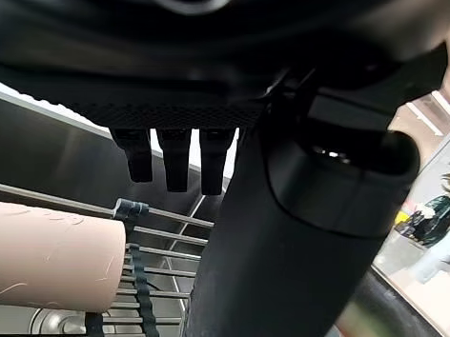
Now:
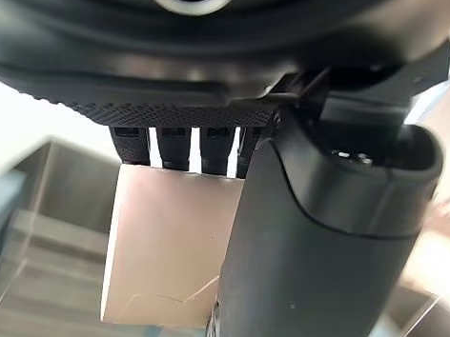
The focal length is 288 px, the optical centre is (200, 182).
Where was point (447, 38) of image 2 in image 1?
on the gripper
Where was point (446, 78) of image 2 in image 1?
on the gripper
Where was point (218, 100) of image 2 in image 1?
on the gripper
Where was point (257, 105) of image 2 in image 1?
on the gripper
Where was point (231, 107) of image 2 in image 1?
on the gripper
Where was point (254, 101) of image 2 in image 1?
on the gripper
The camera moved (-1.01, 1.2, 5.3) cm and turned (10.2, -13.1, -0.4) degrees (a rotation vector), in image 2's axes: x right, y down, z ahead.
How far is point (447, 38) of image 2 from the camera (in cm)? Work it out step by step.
Match in image 1: it moves with the camera, so can't triangulate
Depth ~ 4.8 cm
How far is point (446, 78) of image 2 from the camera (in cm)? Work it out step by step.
Match in image 1: it moves with the camera, so can't triangulate
Depth ~ 5.3 cm
